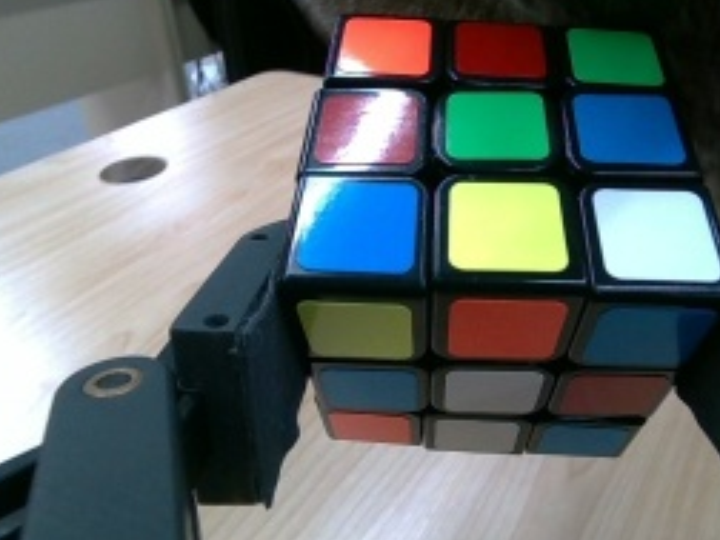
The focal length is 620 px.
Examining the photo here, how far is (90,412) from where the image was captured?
69mm

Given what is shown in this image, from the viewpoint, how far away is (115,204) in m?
0.444

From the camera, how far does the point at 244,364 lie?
7.6cm

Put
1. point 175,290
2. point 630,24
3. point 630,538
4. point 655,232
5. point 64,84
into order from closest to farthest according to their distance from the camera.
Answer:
point 655,232 → point 630,24 → point 630,538 → point 175,290 → point 64,84

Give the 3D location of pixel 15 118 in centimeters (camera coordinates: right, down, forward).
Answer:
(-82.4, -36.7, 156.4)

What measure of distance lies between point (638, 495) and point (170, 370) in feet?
0.662

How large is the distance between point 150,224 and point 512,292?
0.373 m

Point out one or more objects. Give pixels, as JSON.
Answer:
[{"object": "cloth", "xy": [678, 41]}]

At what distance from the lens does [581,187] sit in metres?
0.087

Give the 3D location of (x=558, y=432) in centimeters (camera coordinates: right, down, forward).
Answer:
(3.7, 3.0, 11.2)

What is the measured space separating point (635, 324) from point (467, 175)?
0.103 feet

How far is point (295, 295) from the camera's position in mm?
84

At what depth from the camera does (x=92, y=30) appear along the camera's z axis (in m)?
1.632

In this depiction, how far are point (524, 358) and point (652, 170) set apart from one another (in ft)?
0.110

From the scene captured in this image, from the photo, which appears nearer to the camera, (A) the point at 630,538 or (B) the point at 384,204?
(B) the point at 384,204

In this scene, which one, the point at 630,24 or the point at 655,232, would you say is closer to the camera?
the point at 655,232

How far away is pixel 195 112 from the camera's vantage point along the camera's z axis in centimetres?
59.4

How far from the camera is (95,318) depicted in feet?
1.097
